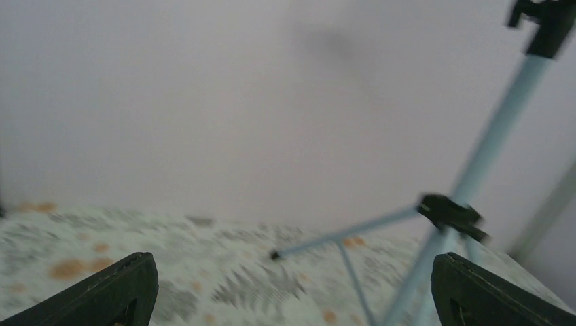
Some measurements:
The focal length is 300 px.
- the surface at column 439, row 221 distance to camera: 29.3 cm
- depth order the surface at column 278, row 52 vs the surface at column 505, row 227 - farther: The surface at column 505, row 227
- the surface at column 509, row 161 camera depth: 67.3 cm
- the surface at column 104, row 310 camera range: 7.0 cm
